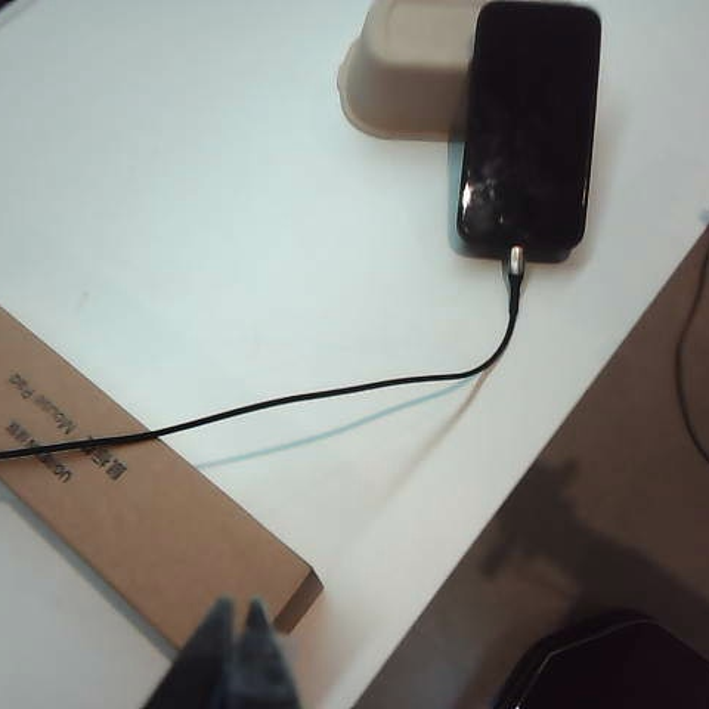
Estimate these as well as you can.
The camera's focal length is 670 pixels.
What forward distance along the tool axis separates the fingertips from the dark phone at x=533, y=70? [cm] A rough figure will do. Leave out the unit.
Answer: 42
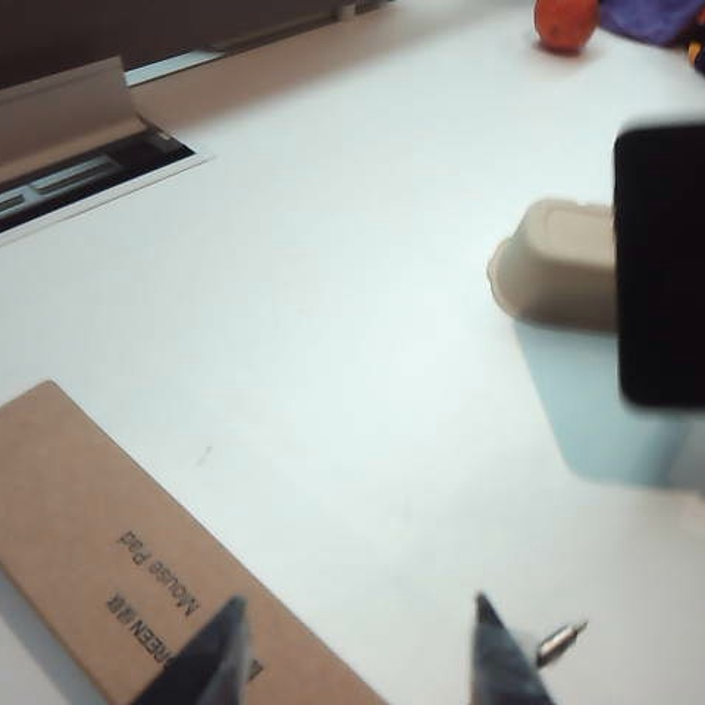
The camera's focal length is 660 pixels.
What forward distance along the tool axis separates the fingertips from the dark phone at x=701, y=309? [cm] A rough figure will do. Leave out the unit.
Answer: 25
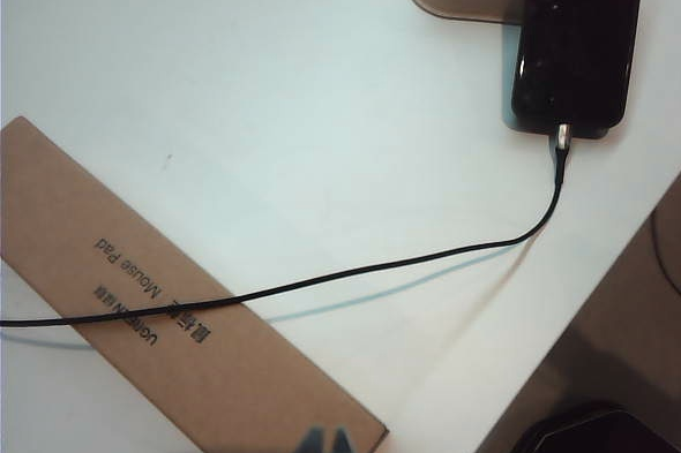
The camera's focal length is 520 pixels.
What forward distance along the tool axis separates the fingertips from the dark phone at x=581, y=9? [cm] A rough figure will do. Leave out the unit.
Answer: 35
